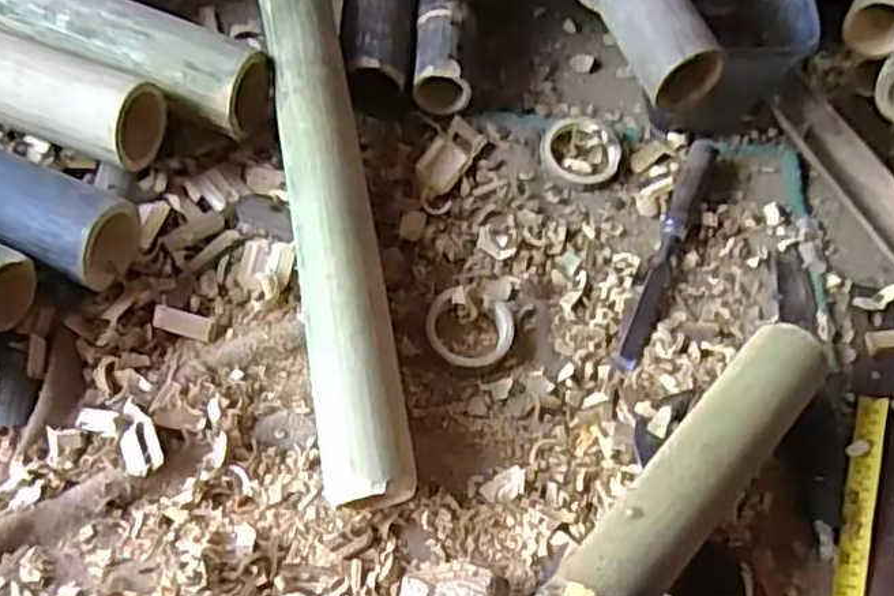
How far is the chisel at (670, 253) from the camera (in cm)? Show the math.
Endpoints: (707, 139), (625, 371)
Real size ≈ 21.4 cm
Apparent size = √((707 - 625)² + (371 - 139)²) = 246 px
Focal length ≈ 790 px
Depth = focal length · real size / apparent size = 790 · 21.4 / 246 = 68.7 cm
